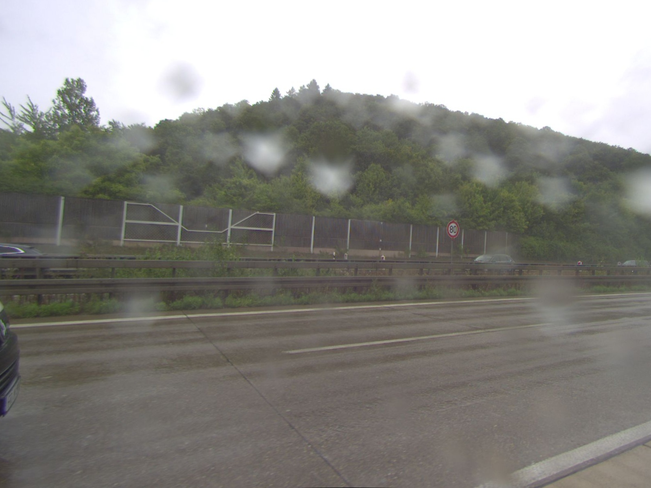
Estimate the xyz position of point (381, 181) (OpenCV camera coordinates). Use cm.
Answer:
(722, -780, 5153)

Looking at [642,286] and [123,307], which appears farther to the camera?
[642,286]

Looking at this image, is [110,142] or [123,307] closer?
[123,307]

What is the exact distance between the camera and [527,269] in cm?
1901

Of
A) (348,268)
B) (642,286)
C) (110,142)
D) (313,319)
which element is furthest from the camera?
(110,142)

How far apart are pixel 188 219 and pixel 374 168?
27847 millimetres

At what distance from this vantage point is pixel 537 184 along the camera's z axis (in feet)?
227

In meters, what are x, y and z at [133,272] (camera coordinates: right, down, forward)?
(-4.64, 0.66, 10.01)

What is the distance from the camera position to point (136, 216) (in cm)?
3247

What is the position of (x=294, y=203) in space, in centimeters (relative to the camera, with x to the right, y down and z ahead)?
(-295, -367, 3858)

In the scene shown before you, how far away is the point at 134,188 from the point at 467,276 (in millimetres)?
27878

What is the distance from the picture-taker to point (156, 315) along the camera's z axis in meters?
8.71

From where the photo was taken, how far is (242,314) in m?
10.5

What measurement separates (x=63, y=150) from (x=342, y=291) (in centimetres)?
3063

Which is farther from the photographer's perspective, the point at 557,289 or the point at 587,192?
the point at 587,192

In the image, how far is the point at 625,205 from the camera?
69.0m

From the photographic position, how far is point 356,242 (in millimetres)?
41340

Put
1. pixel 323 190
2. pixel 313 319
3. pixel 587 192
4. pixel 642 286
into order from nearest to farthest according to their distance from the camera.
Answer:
pixel 313 319
pixel 642 286
pixel 323 190
pixel 587 192

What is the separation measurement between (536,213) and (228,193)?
45410 mm

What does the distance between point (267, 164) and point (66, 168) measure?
49.4m

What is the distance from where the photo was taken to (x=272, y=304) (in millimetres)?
10533

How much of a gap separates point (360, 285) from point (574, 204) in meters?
64.2

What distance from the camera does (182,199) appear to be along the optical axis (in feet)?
113
